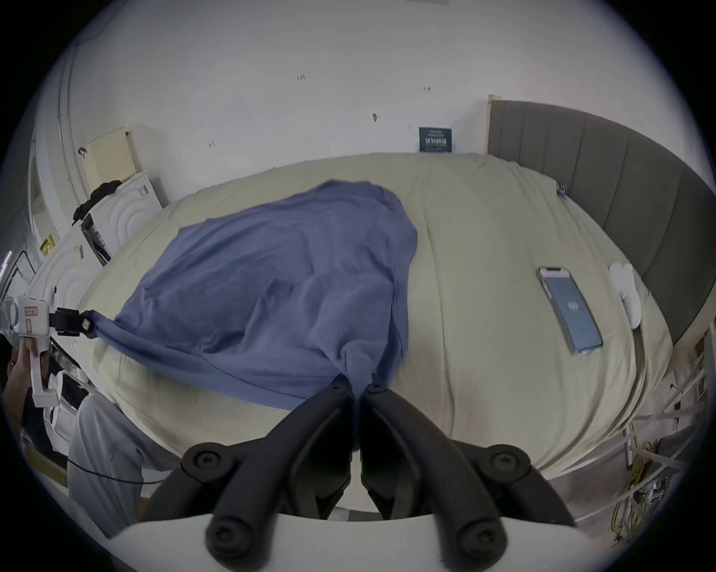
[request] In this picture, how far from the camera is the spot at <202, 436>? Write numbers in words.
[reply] Fifteen centimetres.
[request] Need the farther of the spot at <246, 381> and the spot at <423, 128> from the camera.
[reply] The spot at <423, 128>.
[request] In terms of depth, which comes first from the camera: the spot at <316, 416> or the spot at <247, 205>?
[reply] The spot at <316, 416>.
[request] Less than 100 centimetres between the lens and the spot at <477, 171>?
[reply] Yes.
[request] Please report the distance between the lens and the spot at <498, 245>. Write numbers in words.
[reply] Twenty-nine centimetres.
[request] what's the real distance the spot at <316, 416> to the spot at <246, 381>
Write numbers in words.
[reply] Fifteen centimetres.
